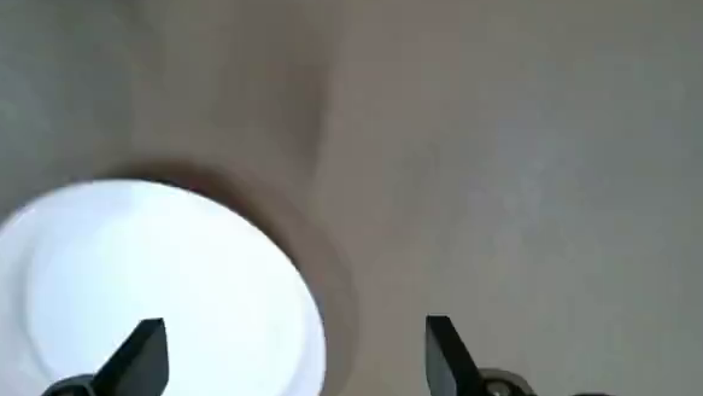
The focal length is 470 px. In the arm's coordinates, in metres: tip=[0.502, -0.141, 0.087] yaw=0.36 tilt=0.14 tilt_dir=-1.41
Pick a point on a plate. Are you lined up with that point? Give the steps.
Plate: at (145, 302)
Spot straight below the gripper: (314, 226)
Offset right in the picture ≈ -0.092 m
Offset up in the picture ≈ -0.046 m
Picture right, in the arm's axes = (cos(yaw), sin(yaw)) = (cos(0.36), sin(0.36)) = (0.936, 0.352)
Picture up, in the arm's axes = (-sin(yaw), cos(yaw)) = (-0.352, 0.936)
Move = offset right * picture right + offset up * picture up = -0.092 * (0.936, 0.352) + (-0.046) * (-0.352, 0.936) = (-0.070, -0.075) m
Target = tip + move = (0.502, -0.141) + (-0.070, -0.075) = (0.432, -0.216) m
Length of the move = sqrt((-0.070)^2 + (-0.075)^2) = 0.103 m
Lined up (within 0.02 m)? 0.103 >= 0.02, so no
